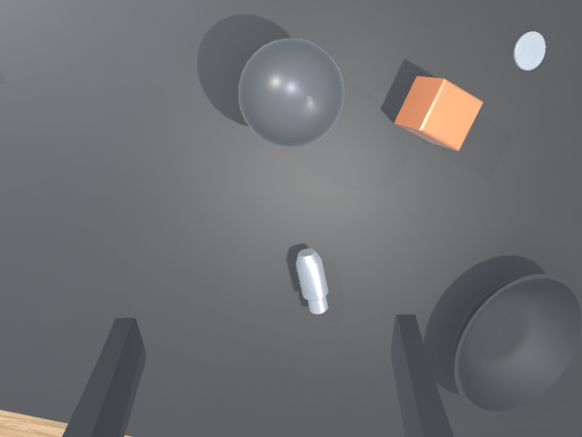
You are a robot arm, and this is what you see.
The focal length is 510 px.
- Depth reading at the coin seen at 529,51?
[A] 16.9 centimetres [B] 11.8 centimetres [C] 34.7 centimetres [D] 24.2 centimetres
- [C]
- Depth reading at the ball seen at 291,92?
[A] 54.3 centimetres [B] 260.4 centimetres [C] 118.9 centimetres [D] 24.8 centimetres
- [D]
- Depth reading at the block seen at 438,112?
[A] 89.8 centimetres [B] 30.3 centimetres [C] 43.5 centimetres [D] 62.5 centimetres
- [B]
- Depth reading at the point at 472,317?
[A] 36.5 centimetres [B] 23.4 centimetres
- [A]
- Depth reading at the plug seen at 313,280?
[A] 117.0 centimetres [B] 32.9 centimetres [C] 17.4 centimetres [D] 62.1 centimetres
- [B]
- Depth reading at the point at 228,223?
[A] 14.6 centimetres [B] 31.7 centimetres [C] 6.7 centimetres
- [B]
- Give me the range from the camera to the point at 196,115.
[A] 4.0 centimetres [B] 7.8 centimetres [C] 29.1 centimetres [D] 15.1 centimetres
- [C]
- Which is more close to camera, the point at 487,289 or the point at 188,227?
[A] the point at 487,289 [B] the point at 188,227
- [B]
